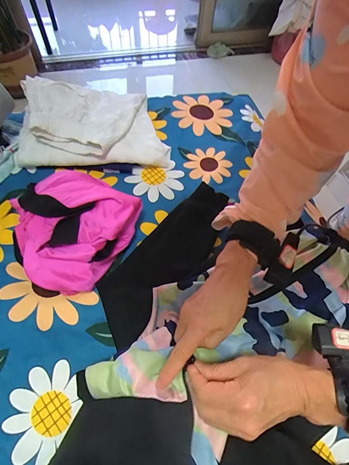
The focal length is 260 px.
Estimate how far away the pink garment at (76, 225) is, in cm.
45.1
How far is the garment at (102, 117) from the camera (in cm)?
57.1
